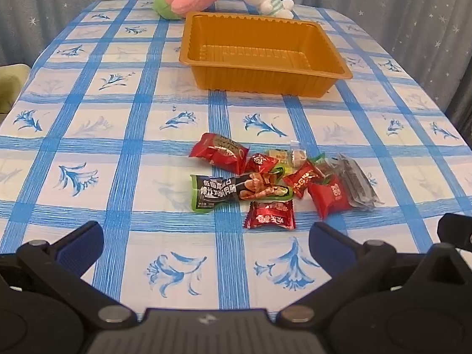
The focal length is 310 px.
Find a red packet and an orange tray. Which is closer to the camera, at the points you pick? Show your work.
Red packet: pixel (226, 154), depth: about 36.0 cm
Orange tray: pixel (232, 51), depth: about 59.8 cm
Depths: 36.0 < 59.8
Closer: red packet
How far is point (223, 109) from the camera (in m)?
0.465
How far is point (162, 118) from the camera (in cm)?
44.4
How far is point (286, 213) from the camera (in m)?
0.320
